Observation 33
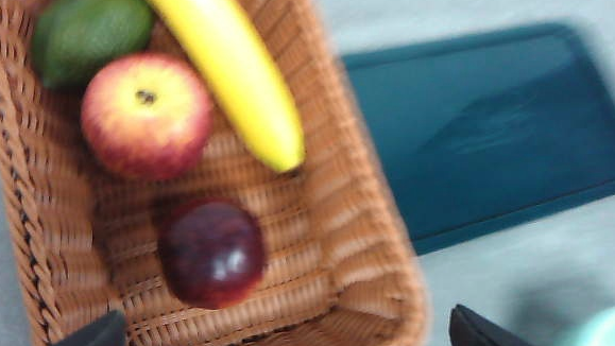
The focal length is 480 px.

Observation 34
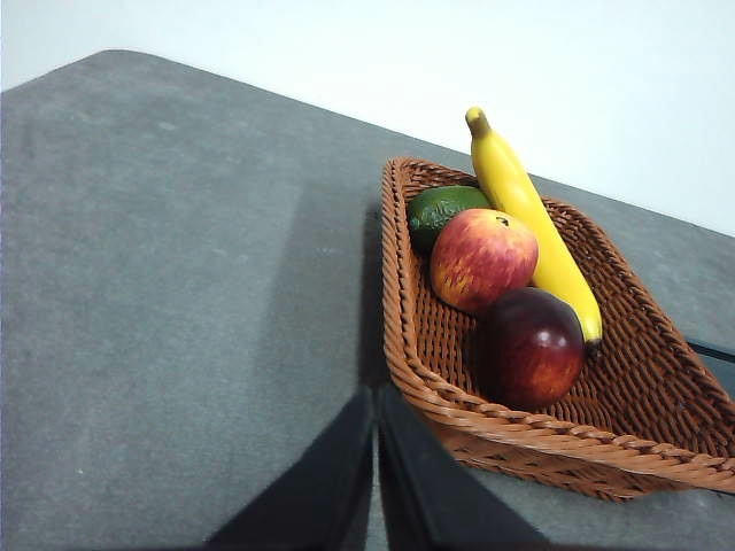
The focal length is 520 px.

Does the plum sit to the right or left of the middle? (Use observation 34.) right
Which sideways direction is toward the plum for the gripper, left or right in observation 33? left
